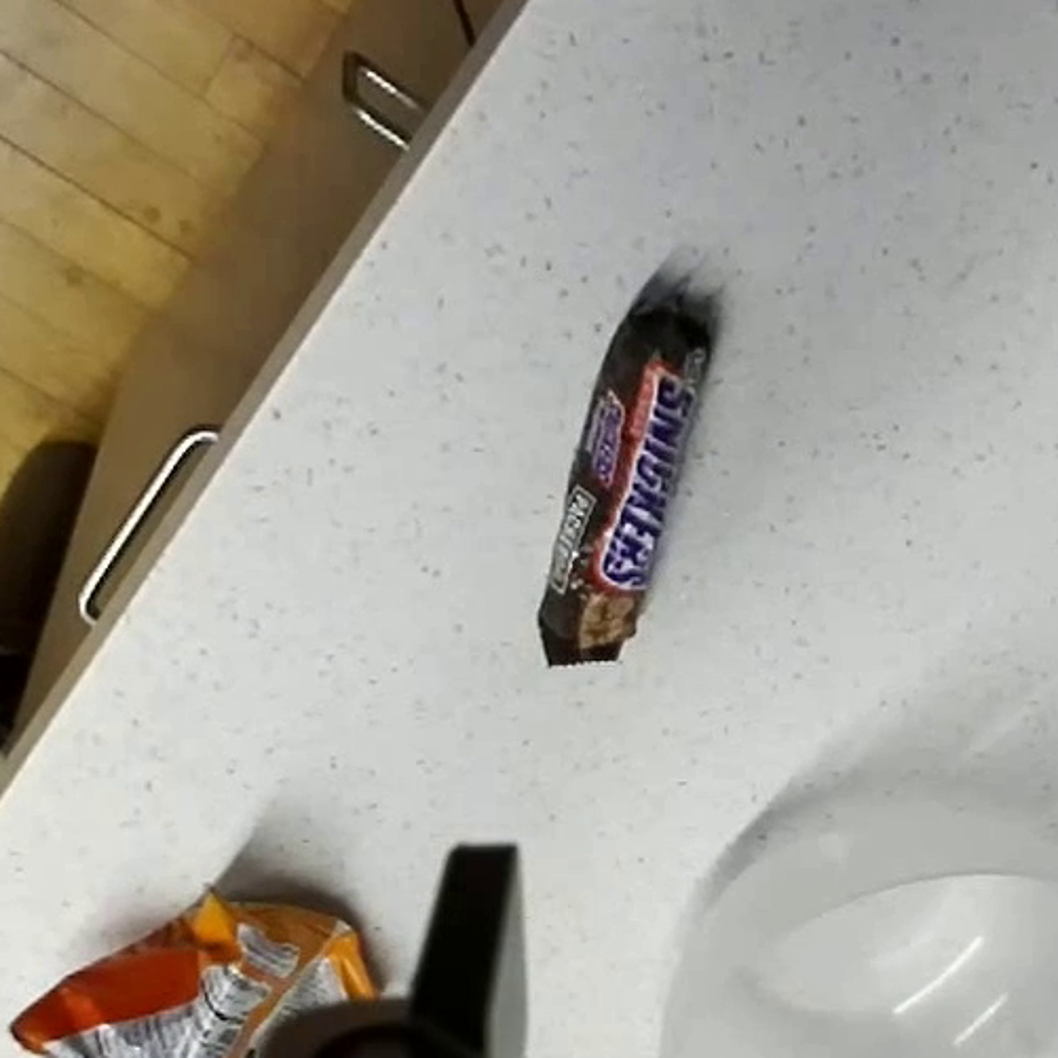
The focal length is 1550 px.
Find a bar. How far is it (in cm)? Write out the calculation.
Pixel: (630, 480)
Endpoints: (572, 461), (676, 488)
Span in the image = √((676 - 572)² + (488 - 461)²) = 107 px
True span ≈ 3.5 cm
Distance from the camera = focal length · true span / span in the image = 1550 · 3.5 / 107 = 50.7 cm
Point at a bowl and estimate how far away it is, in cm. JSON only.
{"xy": [921, 1014], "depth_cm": 67.3}
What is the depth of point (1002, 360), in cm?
51.4
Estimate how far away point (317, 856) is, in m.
0.579
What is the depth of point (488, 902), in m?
0.142
